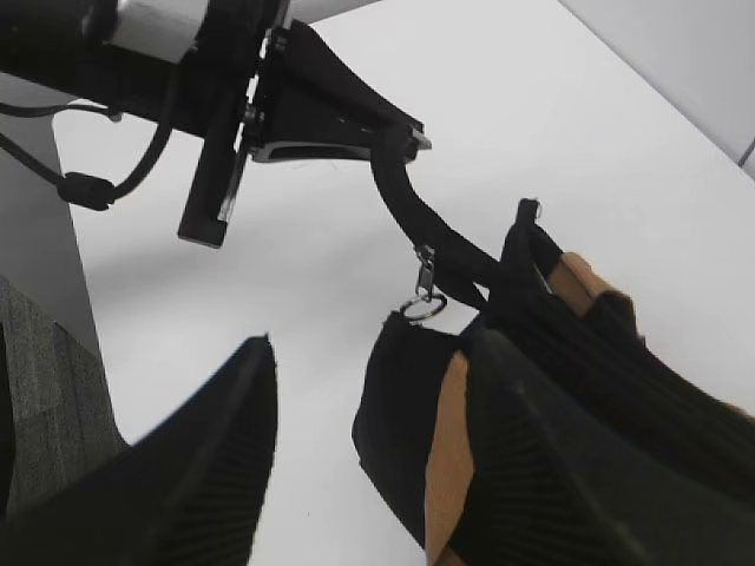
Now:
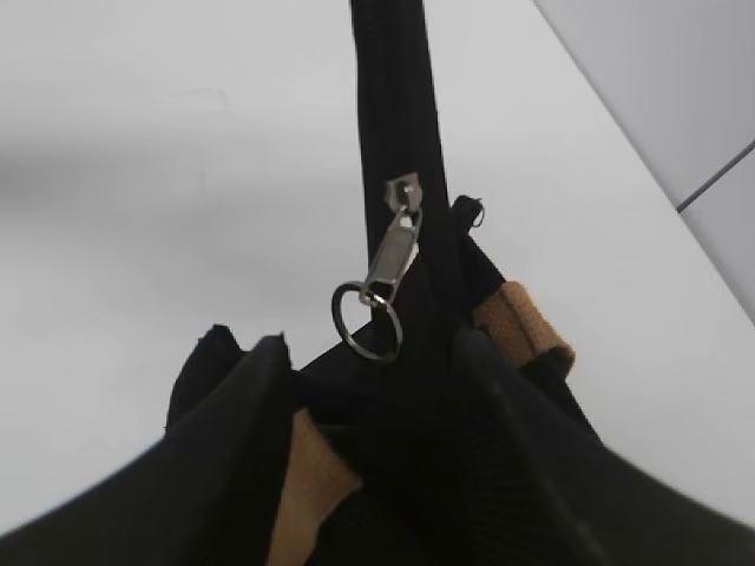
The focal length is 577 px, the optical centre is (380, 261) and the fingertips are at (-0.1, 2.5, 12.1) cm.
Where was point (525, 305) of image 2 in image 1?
[579, 267]
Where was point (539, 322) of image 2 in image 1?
[591, 277]
